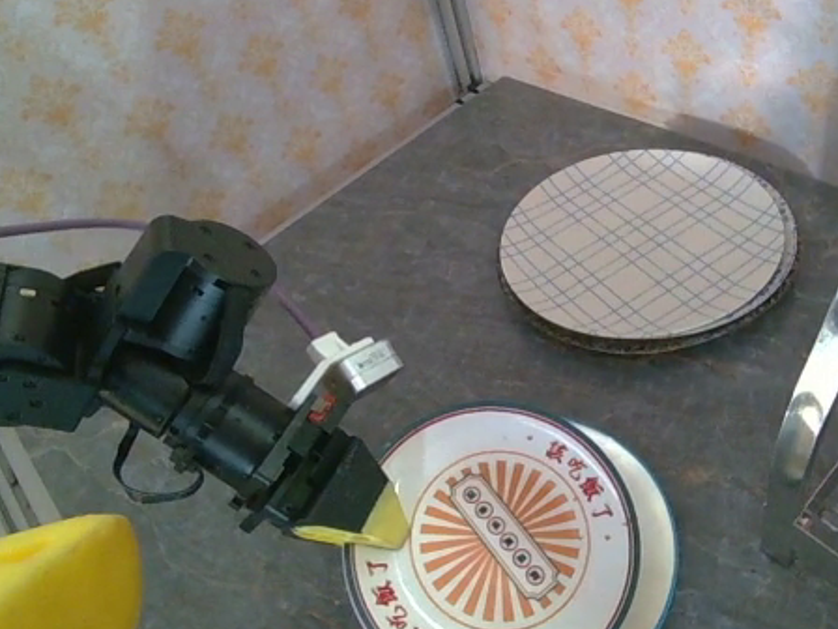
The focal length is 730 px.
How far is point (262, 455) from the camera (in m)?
0.400
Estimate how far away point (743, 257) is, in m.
0.633
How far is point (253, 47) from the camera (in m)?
0.812
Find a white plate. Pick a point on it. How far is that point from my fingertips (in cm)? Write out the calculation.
Where the fingertips would meet: at (496, 548), depth: about 9.3 cm
White plate: at (505, 596), depth: about 43.4 cm
Forward = object depth - fingertip depth = 43.4 - 9.3 = 34.1 cm
Right of the fingertips: about 0.7 cm
Down from the fingertips: about 15.7 cm
Total distance = sqrt(forward^2 + right^2 + down^2) = sqrt(34.1^2 + 0.7^2 + 15.7^2) = 37.5 cm
